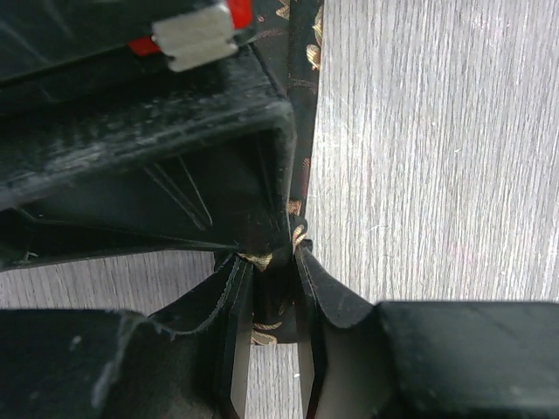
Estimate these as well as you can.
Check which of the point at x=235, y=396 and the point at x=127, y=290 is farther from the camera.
The point at x=127, y=290.
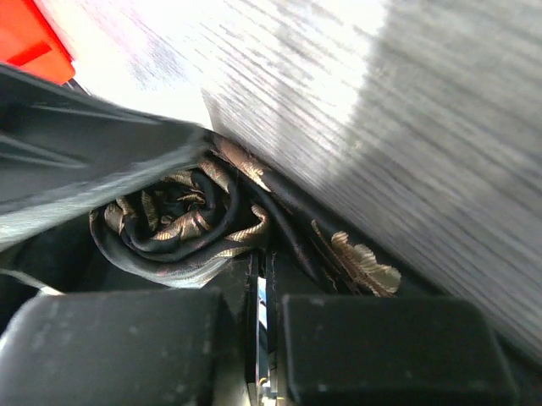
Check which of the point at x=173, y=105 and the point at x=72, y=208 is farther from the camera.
The point at x=173, y=105.
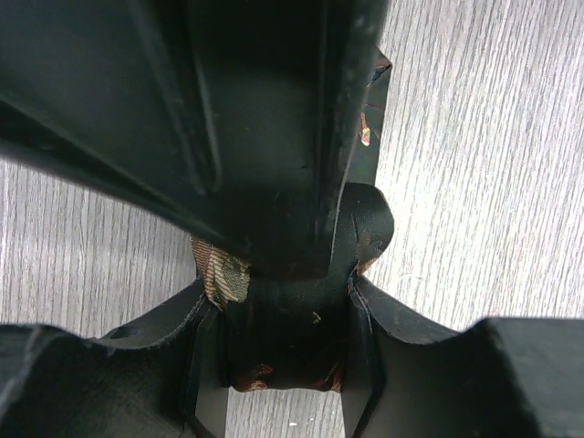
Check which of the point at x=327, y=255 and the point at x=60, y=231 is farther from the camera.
The point at x=60, y=231.
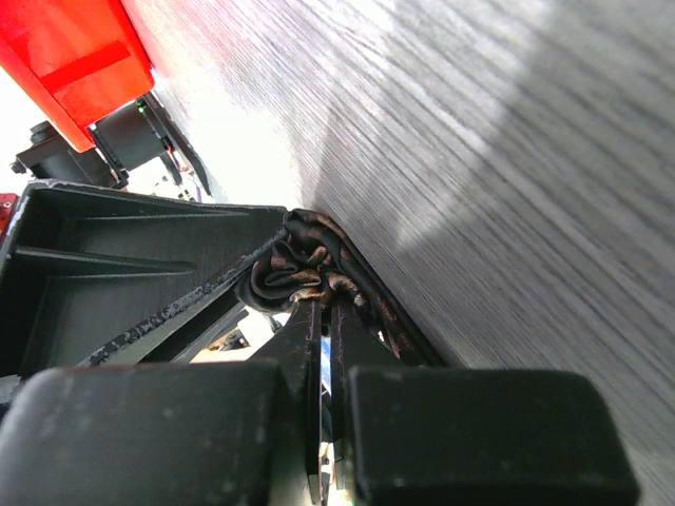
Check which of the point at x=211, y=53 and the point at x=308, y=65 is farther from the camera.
The point at x=211, y=53.
